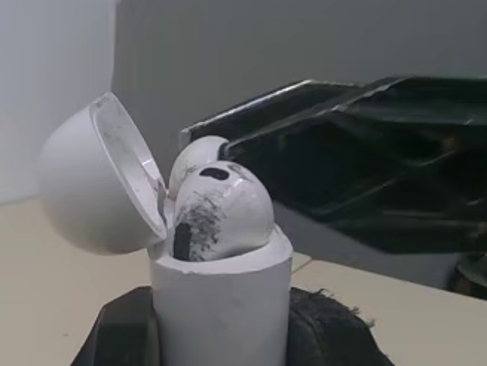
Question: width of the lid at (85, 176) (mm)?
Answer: around 17mm

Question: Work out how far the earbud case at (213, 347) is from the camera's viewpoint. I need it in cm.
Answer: around 7.7cm

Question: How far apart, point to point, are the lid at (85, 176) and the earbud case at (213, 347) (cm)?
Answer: around 2.8cm

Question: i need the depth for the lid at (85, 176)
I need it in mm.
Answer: around 77mm

